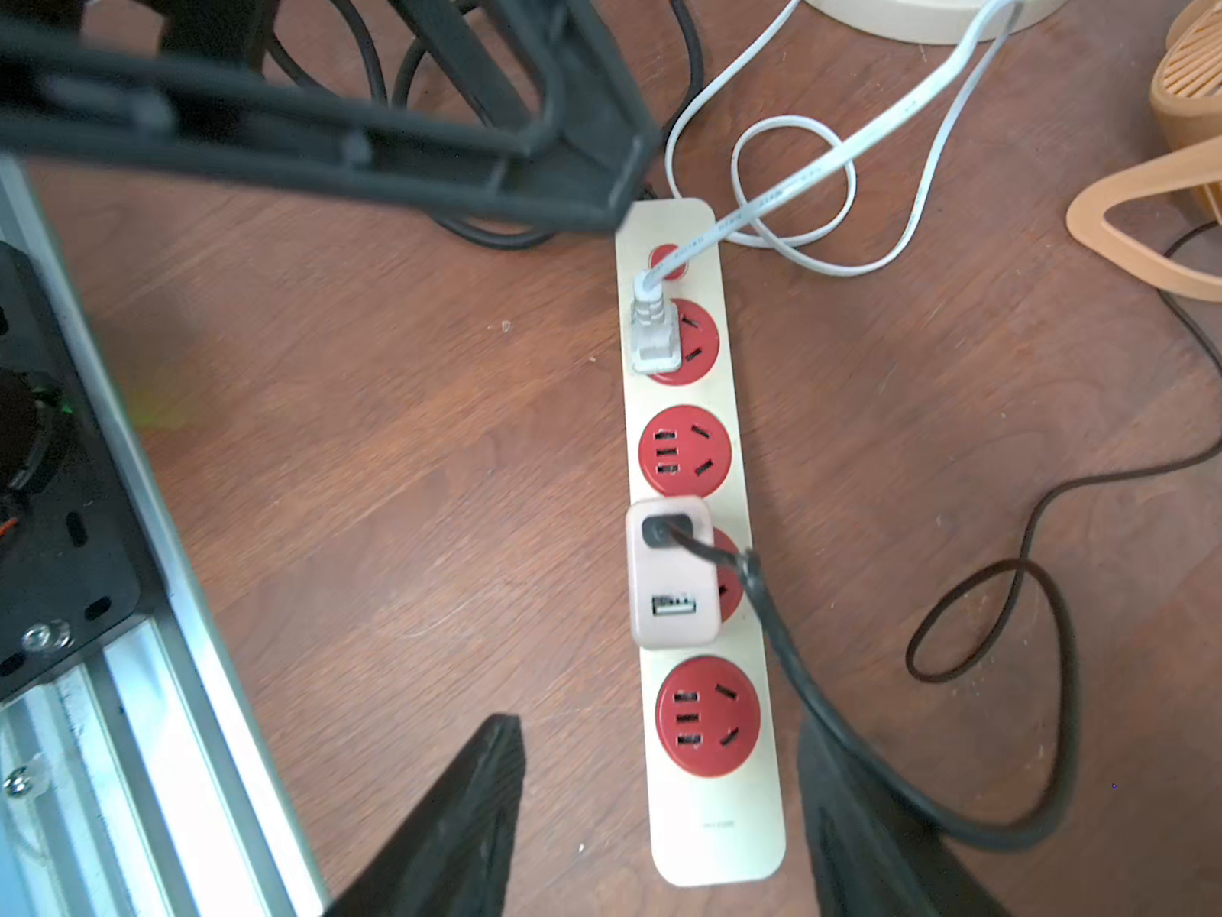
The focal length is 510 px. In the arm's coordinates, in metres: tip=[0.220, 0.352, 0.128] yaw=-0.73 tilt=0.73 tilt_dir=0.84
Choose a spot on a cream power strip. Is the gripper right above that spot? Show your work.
Cream power strip: pixel (719, 841)
Where the gripper would land: (667, 677)
Error right in the image ≈ 0.018 m
Error up in the image ≈ -0.048 m
Image right, in the arm's axes = (cos(yaw), sin(yaw)) = (cos(-0.73), sin(-0.73)) = (0.745, -0.667)
Image up, in the arm's axes = (-sin(yaw), cos(yaw)) = (0.667, 0.745)
Move = error right × image right + error up × image up = 0.018 × (0.745, -0.667) + (-0.048) × (0.667, 0.745) = (-0.019, -0.048) m
New position = tip + move = (0.220, 0.352) + (-0.019, -0.048) = (0.201, 0.304) m
Length of the move = √((-0.019)² + (-0.048)²) = 0.052 m
Lined up (within 0.02 m)? 0.052 ≥ 0.02, so no
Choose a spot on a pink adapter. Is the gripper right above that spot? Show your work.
Pink adapter: pixel (670, 584)
Where the gripper would land: (667, 677)
Error right in the image ≈ 0.002 m
Error up in the image ≈ 0.028 m
Image right, in the arm's axes = (cos(yaw), sin(yaw)) = (cos(-0.73), sin(-0.73)) = (0.745, -0.667)
Image up, in the arm's axes = (-sin(yaw), cos(yaw)) = (0.667, 0.745)
Move = error right × image right + error up × image up = 0.002 × (0.745, -0.667) + 0.028 × (0.667, 0.745) = (0.020, 0.020) m
New position = tip + move = (0.220, 0.352) + (0.020, 0.020) = (0.240, 0.372) m
Length of the move = √(0.020² + 0.020²) = 0.028 m
Lined up (within 0.02 m)? 0.028 ≥ 0.02, so no
